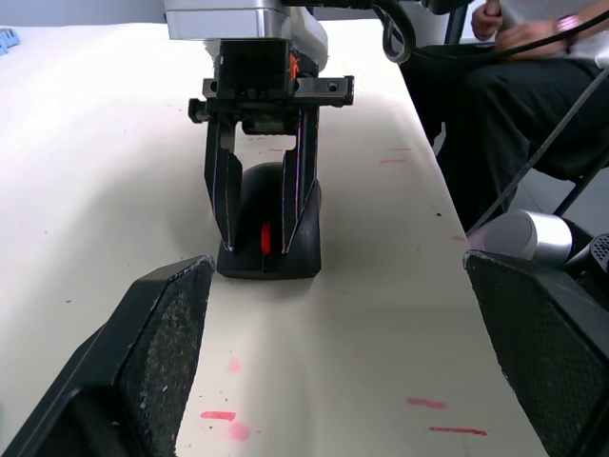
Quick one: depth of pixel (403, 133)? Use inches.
approximately 13.4 in

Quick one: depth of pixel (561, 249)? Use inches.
approximately 14.8 in

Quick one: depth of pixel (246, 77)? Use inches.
approximately 7.4 in

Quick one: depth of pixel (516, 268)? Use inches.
approximately 3.1 in

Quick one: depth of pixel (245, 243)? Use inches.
approximately 8.2 in

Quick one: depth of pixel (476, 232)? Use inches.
approximately 18.7 in

